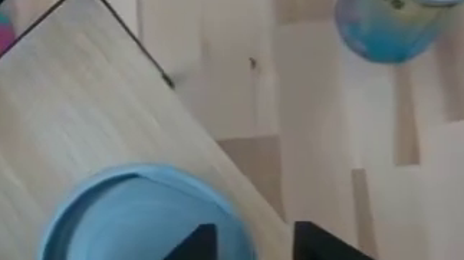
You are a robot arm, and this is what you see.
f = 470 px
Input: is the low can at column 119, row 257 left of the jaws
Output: Yep.
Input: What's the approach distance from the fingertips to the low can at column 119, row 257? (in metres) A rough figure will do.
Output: 0.02m.
